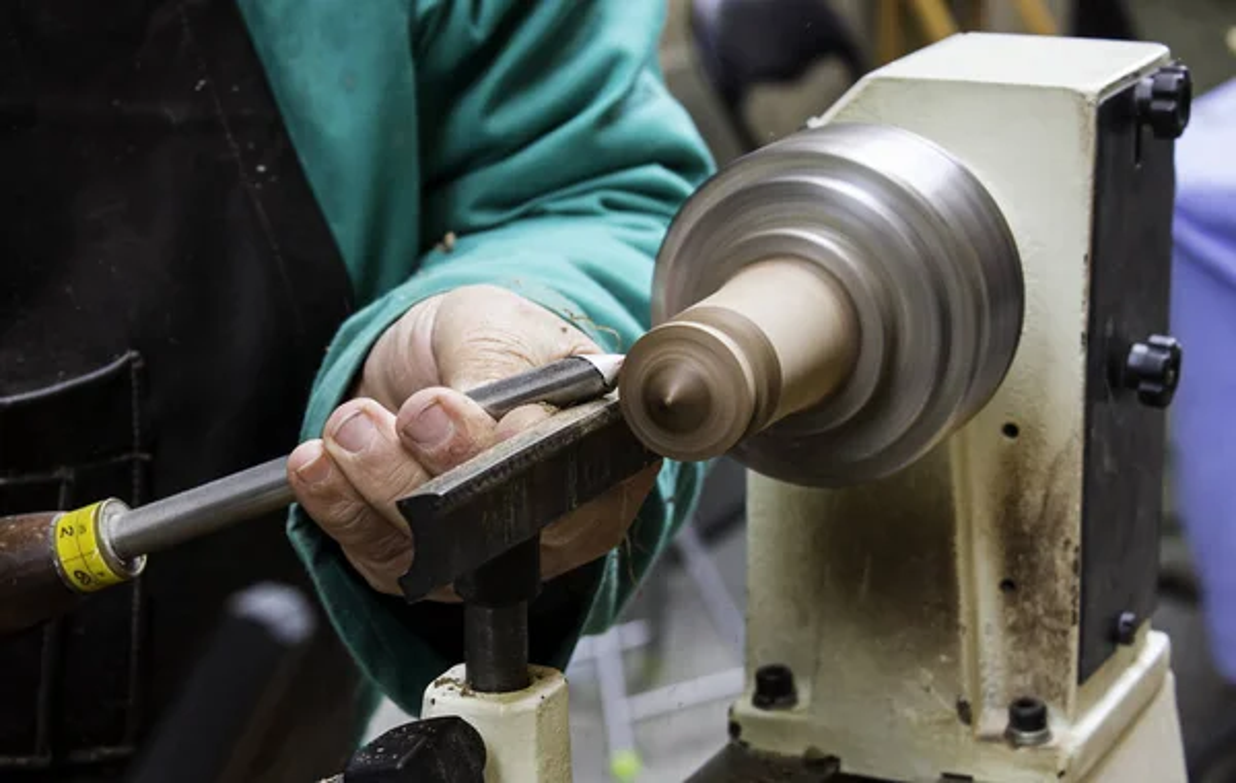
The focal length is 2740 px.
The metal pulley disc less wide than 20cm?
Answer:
Yes.
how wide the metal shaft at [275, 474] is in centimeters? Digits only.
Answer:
1.5
